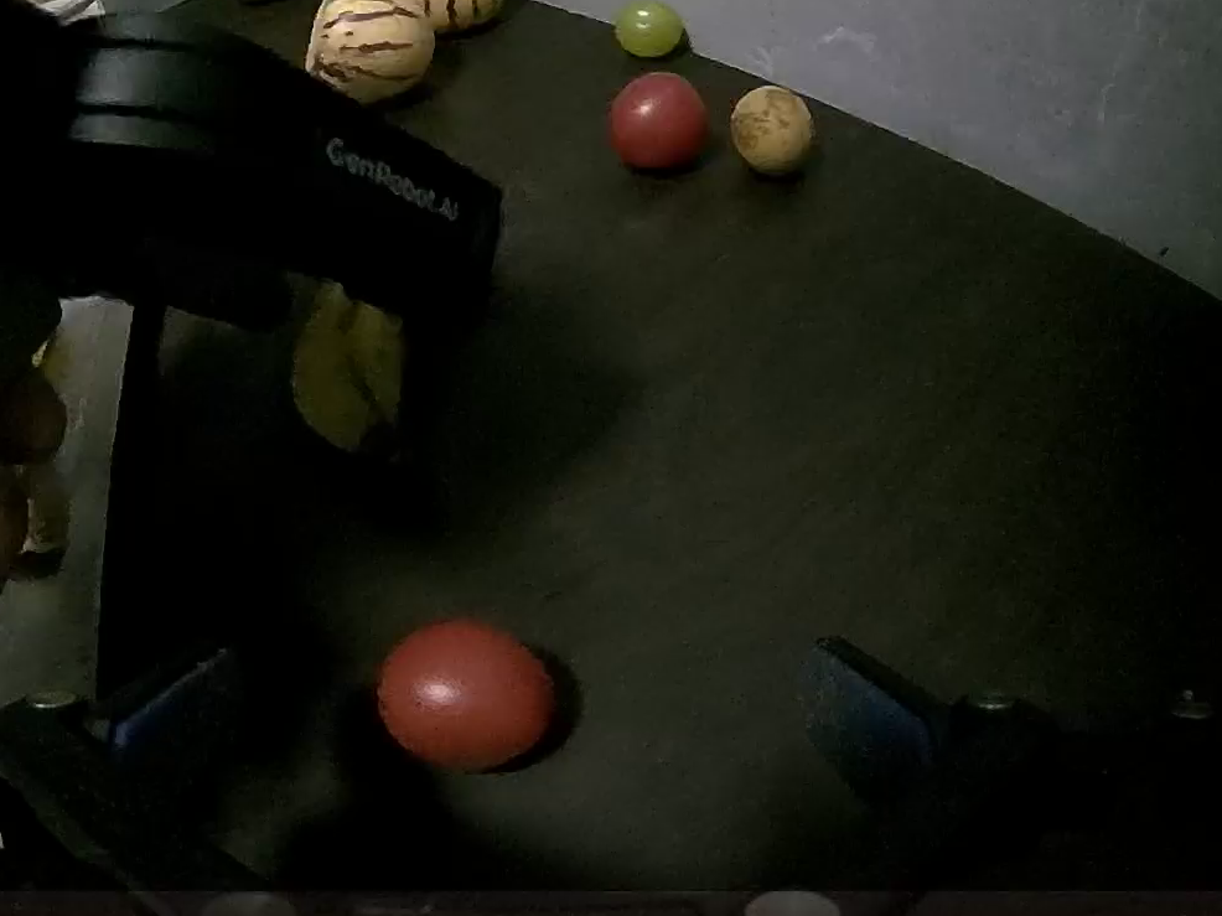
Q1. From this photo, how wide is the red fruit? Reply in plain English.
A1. It measures about 0.03m.

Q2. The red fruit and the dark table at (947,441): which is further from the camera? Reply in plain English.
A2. The dark table is further away.

